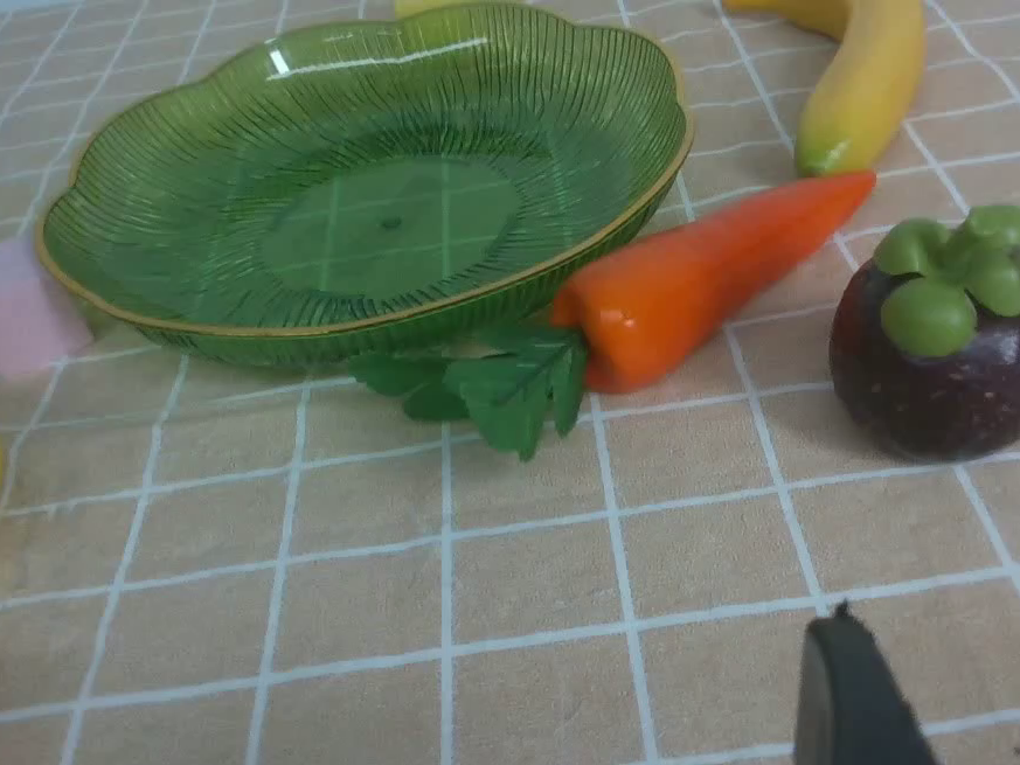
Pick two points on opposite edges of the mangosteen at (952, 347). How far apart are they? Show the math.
Physical size ≈ 6.5 cm
Opposite edges: (930, 220), (972, 457)
Size in the image = √((972 - 930)² + (457 - 220)²) = 241 px
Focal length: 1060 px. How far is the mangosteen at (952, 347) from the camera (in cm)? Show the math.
Depth = focal length × physical size / size in the image = 1060 × 6.5 / 241 = 28.6 cm
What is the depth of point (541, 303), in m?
0.350
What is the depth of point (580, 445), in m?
0.326
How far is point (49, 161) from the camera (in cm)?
53.7
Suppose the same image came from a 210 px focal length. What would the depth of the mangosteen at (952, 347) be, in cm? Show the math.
Depth = focal length × physical size / size in the image = 210 × 6.5 / 241 = 5.7 cm
